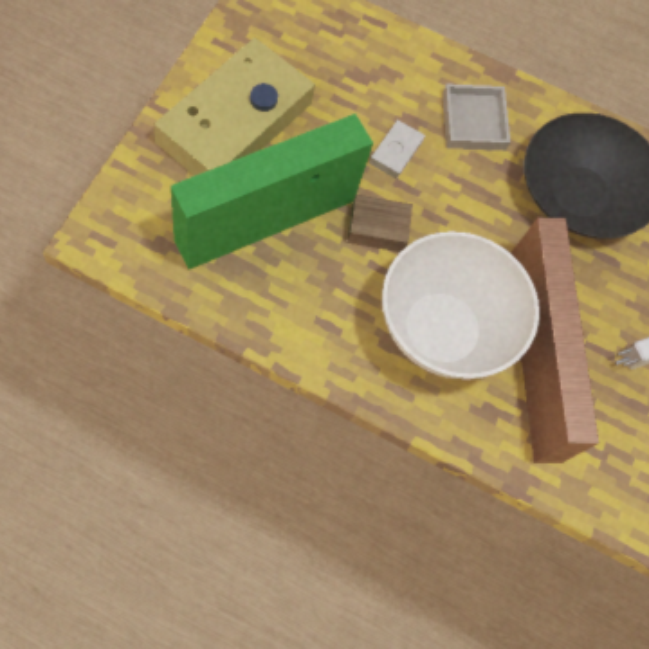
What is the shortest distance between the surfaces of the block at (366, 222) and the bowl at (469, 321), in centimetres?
3.6

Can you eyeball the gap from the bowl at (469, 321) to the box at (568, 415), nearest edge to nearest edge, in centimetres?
0.6

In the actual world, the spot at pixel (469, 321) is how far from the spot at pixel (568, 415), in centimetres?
16.6

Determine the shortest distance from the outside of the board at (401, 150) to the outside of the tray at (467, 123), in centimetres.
2.9

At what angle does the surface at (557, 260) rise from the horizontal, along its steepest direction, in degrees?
0

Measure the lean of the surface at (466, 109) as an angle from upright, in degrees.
90

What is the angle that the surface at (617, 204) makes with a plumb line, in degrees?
64

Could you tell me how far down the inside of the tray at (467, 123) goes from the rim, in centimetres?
1.4

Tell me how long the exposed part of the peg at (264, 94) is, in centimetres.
1.0

